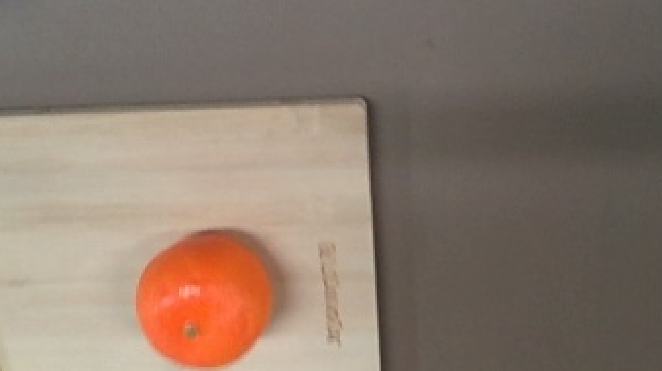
gripper aperture needed for the orange near <206, 288>?
Answer: Roughly 0.076 m
What is the depth value of the orange near <206, 288>?
Answer: Roughly 0.426 m
Depth to the wooden board near <60, 202>, please.
Answer: Roughly 0.471 m
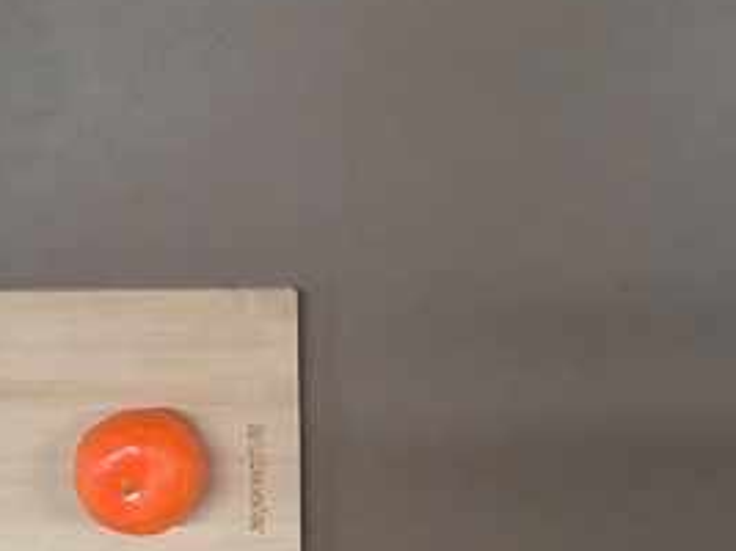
What is the depth value of the wooden board near <1, 376>?
Answer: Roughly 0.663 m
Depth to the orange near <141, 458>, please.
Answer: Roughly 0.613 m
